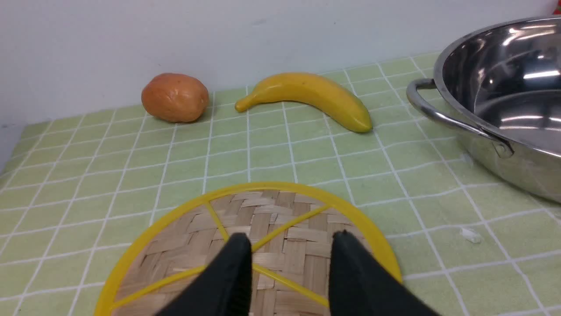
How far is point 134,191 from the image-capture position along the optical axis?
1.345 feet

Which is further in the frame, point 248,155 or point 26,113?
point 26,113

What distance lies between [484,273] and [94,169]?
40.2 centimetres

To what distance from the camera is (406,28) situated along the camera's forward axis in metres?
0.525

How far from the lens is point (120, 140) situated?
0.497 m

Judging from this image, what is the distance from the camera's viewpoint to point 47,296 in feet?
1.036

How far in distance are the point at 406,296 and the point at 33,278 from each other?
35.1 centimetres

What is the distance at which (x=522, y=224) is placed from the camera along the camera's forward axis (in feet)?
0.997

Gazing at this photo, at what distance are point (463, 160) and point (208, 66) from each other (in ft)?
1.122

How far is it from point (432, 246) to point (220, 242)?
0.526ft

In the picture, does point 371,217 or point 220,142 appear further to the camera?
point 220,142

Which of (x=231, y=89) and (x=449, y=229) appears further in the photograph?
(x=231, y=89)

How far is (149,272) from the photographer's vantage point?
293mm

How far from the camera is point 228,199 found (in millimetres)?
349

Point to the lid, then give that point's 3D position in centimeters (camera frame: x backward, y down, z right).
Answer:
[281,220], at (-31.6, 4.6, -0.1)

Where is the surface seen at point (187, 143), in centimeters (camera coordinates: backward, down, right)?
(-46.8, -2.3, -11.2)

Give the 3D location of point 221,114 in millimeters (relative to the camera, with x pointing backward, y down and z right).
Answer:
(-509, -62, -78)

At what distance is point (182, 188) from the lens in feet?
1.314
